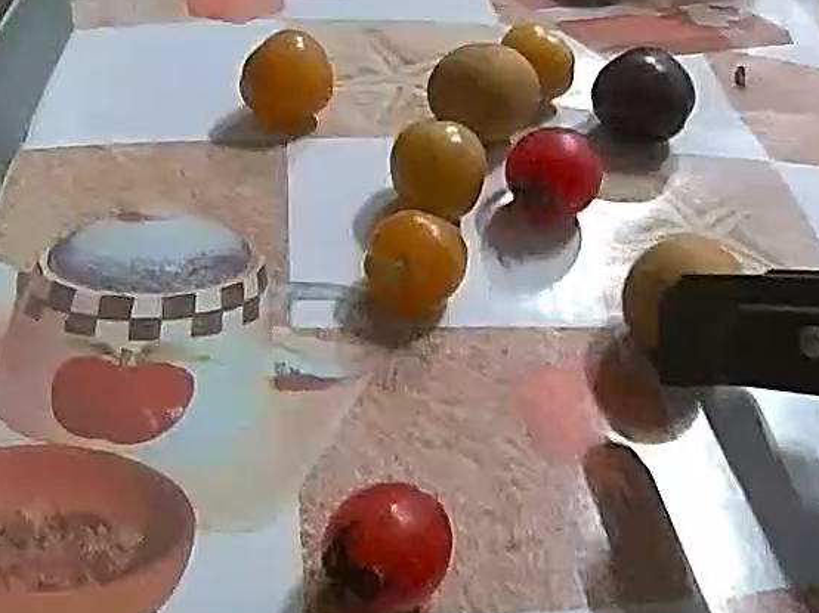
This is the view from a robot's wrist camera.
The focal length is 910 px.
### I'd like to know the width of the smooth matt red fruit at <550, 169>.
The smooth matt red fruit at <550, 169> is approximately 0.020 m in width.

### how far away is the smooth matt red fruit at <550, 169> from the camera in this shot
The distance from the camera to the smooth matt red fruit at <550, 169> is 0.190 m.

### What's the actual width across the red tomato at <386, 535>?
Measured across, the red tomato at <386, 535> comes to 0.018 m.

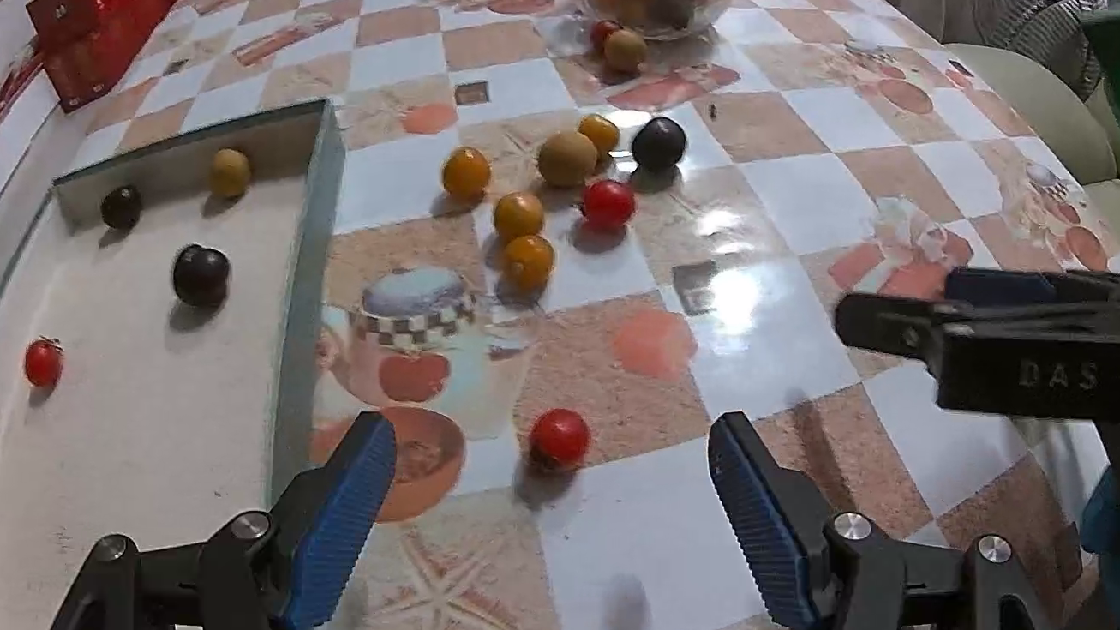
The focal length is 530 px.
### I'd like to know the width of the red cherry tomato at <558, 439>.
The red cherry tomato at <558, 439> is approximately 0.018 m in width.

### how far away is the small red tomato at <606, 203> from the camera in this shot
The distance from the camera to the small red tomato at <606, 203> is 0.213 m.

